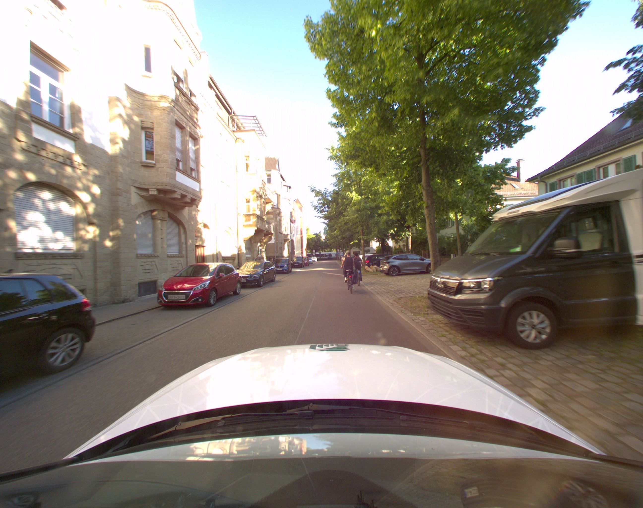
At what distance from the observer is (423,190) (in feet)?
23.7

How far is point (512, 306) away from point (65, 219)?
1164 cm

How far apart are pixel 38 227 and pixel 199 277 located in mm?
4243

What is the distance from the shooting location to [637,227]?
355 cm

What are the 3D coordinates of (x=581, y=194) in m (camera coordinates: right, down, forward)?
(3.95, -0.89, 3.72)

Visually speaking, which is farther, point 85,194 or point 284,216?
point 284,216

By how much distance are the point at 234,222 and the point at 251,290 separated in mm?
9257

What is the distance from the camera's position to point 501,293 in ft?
12.1

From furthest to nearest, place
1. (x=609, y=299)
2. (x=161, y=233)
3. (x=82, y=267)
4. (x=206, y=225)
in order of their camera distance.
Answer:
1. (x=206, y=225)
2. (x=161, y=233)
3. (x=82, y=267)
4. (x=609, y=299)

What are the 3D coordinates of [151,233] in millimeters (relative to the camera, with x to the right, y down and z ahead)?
(-7615, -807, 10527)

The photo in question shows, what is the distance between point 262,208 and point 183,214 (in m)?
11.0

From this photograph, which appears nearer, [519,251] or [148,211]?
[519,251]

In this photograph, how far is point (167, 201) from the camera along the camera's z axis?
416 inches

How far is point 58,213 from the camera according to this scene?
23.7 feet

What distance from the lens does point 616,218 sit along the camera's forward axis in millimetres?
3725

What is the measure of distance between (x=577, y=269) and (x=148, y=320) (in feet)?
30.5

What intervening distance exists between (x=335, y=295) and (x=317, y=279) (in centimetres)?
701

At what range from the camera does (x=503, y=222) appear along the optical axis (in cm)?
477

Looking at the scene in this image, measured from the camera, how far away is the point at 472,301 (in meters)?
3.84

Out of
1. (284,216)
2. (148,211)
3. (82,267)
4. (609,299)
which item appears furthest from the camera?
(284,216)

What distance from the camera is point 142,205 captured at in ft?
31.9

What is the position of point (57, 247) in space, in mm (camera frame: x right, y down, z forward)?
(-7942, -145, 7130)

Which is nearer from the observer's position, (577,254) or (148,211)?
(577,254)
